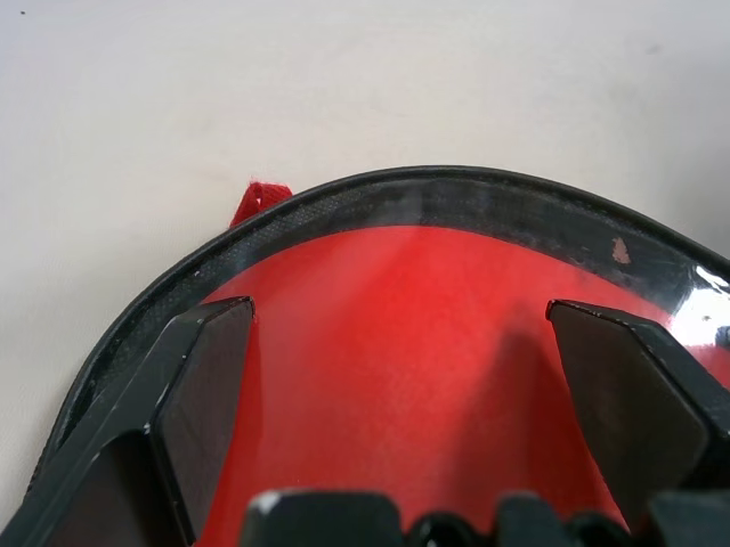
Pixel 390,337 sits 10.7 cm from the camera.
By my estimate, the table tennis paddle at 423,332 is 10.9 cm from the camera.
Measured from the camera, pixel 134,295 is 12.6 cm away.
Pixel 76,325 and the table tennis paddle at 423,332 are 9.0 cm apart.
Out of pixel 30,458 and pixel 622,478, closest to the camera is pixel 622,478.
The depth of pixel 465,383 is 10.4 cm.
